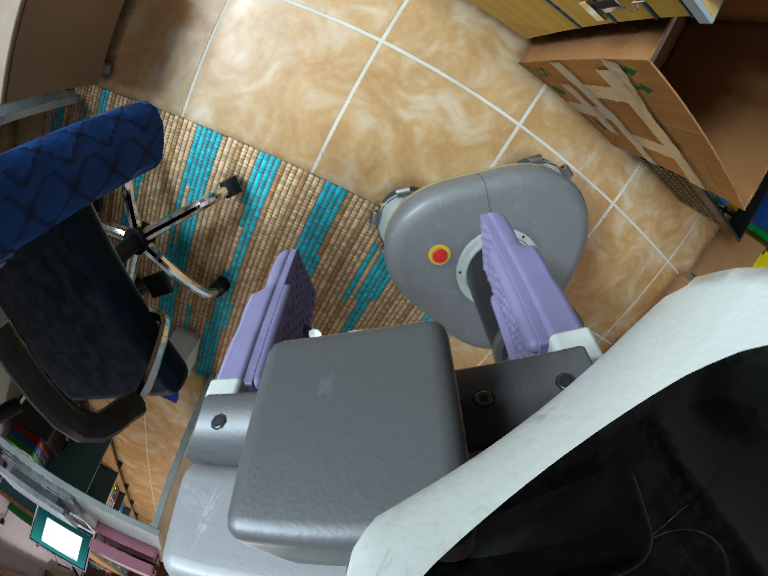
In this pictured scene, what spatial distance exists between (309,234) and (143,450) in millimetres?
2010

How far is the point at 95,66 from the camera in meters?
0.58

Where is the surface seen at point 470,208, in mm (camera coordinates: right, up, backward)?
(174, 160, -682)

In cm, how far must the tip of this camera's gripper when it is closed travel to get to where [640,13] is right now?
48.3

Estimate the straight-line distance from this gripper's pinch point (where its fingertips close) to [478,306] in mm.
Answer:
520

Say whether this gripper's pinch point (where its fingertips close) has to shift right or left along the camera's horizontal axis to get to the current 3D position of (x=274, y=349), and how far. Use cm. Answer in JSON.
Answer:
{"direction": "left", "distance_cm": 2.3}

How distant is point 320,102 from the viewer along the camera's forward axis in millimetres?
789

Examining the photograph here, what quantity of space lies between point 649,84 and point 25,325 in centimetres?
128.8

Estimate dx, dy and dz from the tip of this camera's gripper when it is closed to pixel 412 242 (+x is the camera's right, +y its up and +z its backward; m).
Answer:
(0.055, 0.080, -0.565)

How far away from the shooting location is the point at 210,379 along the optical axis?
126.5 centimetres

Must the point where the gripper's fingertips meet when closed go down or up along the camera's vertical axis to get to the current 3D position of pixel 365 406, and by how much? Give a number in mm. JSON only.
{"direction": "down", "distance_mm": 30}

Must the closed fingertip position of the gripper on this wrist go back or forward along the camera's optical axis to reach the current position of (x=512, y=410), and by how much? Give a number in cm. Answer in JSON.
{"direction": "back", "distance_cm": 9.5}

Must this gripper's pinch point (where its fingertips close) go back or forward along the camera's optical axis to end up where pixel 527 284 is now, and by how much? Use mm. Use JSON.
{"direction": "back", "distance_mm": 55}

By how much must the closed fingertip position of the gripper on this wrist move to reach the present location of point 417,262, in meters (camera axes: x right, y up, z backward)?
(0.068, 0.040, -0.590)

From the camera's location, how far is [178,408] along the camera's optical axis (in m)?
1.47

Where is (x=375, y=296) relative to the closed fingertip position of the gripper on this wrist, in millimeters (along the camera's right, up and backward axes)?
(-31, -41, -942)

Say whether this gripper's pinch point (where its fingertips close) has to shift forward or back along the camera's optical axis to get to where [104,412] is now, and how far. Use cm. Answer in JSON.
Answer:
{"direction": "forward", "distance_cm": 20.2}

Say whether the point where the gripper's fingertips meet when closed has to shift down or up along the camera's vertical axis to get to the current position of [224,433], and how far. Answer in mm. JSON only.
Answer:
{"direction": "down", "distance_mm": 48}

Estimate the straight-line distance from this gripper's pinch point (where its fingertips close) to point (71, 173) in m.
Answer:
0.45

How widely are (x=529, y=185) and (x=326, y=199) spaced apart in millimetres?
529
